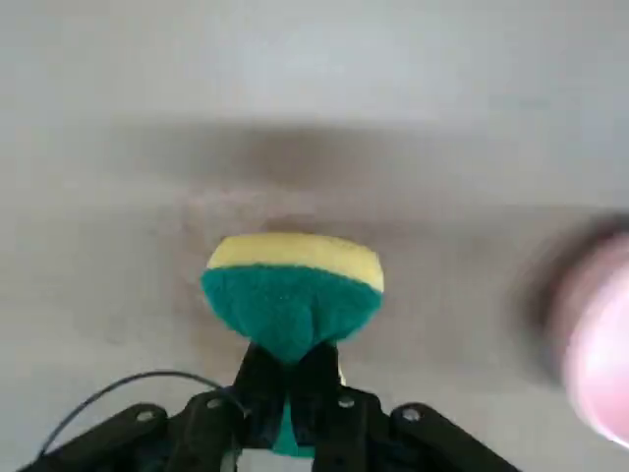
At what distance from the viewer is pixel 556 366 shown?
25.5 cm

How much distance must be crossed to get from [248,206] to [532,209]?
165 mm

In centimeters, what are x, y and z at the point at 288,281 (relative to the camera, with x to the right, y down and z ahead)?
(-1.0, 1.5, 13.5)

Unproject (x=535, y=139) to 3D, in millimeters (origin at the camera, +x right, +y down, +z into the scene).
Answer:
(119, -55, 206)

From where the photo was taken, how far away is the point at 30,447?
278mm

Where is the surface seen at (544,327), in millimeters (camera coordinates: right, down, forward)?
(148, 57, 246)

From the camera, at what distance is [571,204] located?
218 millimetres

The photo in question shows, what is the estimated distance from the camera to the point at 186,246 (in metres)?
0.226

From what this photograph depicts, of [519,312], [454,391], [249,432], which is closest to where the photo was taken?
[249,432]

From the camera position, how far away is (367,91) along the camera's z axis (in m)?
0.198

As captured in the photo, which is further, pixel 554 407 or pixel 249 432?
pixel 554 407

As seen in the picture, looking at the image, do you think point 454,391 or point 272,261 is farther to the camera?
point 454,391

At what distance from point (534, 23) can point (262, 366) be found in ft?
0.674

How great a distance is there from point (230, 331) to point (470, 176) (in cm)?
17.4

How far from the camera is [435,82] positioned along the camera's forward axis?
19.7 cm

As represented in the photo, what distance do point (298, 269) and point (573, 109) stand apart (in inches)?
6.97

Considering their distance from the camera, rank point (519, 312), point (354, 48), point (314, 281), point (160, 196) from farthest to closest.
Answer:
point (519, 312)
point (160, 196)
point (354, 48)
point (314, 281)

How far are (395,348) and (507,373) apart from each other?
0.081 m

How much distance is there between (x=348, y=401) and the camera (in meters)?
0.103

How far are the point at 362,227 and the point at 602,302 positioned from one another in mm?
148

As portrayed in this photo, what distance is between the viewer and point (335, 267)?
140 mm

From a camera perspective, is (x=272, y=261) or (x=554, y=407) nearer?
(x=272, y=261)

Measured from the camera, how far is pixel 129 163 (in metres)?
0.210
